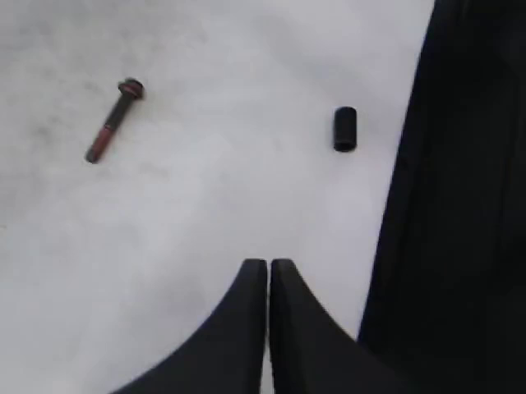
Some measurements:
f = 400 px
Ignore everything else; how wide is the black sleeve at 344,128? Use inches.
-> 0.7 inches.
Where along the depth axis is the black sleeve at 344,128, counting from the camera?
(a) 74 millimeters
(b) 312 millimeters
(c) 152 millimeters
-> b
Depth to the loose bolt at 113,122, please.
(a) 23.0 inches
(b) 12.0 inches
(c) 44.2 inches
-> b
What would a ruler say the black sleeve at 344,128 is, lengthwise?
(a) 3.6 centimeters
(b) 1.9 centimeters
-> a
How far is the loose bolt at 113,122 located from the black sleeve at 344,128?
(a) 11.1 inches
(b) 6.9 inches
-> b
